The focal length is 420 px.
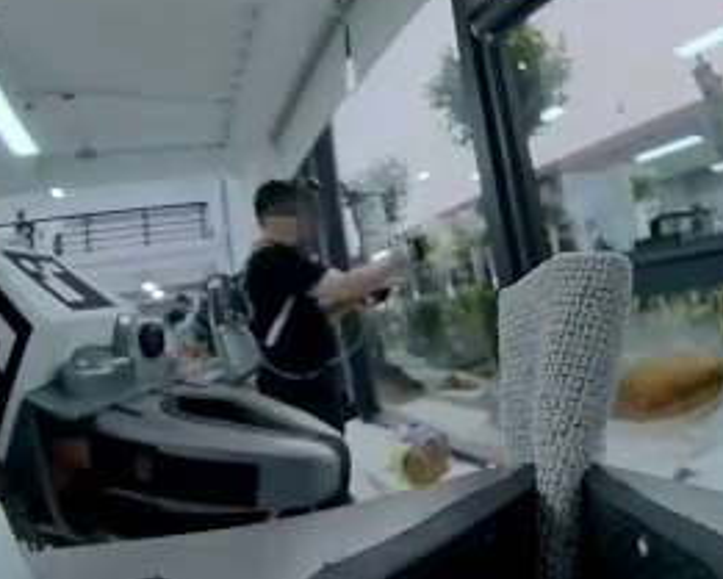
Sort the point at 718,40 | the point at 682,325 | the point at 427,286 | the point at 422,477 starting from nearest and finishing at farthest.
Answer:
the point at 718,40
the point at 682,325
the point at 422,477
the point at 427,286

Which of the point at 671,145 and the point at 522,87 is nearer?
the point at 671,145

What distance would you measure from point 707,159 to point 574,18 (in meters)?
0.520

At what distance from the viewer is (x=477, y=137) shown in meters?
1.146

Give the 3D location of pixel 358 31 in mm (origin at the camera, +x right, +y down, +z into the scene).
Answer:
(-92, -1164, 1829)

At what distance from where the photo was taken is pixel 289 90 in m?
2.875

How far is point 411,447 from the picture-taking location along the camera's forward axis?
62.94 inches

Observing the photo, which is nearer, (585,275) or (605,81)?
(585,275)

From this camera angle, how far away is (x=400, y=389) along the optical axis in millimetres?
2428

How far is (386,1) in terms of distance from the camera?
154.8cm

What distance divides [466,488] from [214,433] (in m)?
0.122

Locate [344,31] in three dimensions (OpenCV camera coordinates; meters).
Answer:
(-0.168, -1.260, 1.997)

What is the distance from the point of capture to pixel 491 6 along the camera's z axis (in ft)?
3.442

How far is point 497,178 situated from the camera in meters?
1.118

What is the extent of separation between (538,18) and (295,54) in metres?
1.935

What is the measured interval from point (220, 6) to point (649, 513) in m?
2.971

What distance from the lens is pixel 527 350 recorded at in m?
0.107

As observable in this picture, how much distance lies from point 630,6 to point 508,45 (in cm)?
42.7

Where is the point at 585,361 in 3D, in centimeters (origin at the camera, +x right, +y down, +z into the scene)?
(5.4, 1.9, 9.3)

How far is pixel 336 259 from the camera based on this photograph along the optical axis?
2.774m

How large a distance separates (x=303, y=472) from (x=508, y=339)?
0.101 m

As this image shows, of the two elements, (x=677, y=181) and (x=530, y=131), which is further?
(x=530, y=131)

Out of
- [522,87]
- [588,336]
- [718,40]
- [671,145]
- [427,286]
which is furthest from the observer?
[427,286]
